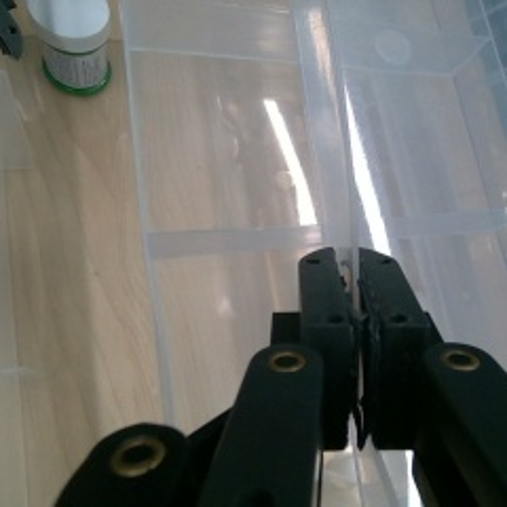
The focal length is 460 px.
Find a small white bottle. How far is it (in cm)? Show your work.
Pixel: (77, 68)
Endpoints: (42, 48), (105, 45)
Apparent span = √((105 - 42)² + (48 - 45)²) = 63 px
True span ≈ 3.8 cm
Distance from the camera = focal length · true span / apparent span = 460 · 3.8 / 63 = 27.7 cm
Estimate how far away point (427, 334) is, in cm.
7.9
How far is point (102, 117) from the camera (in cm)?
29.4
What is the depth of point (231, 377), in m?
0.279
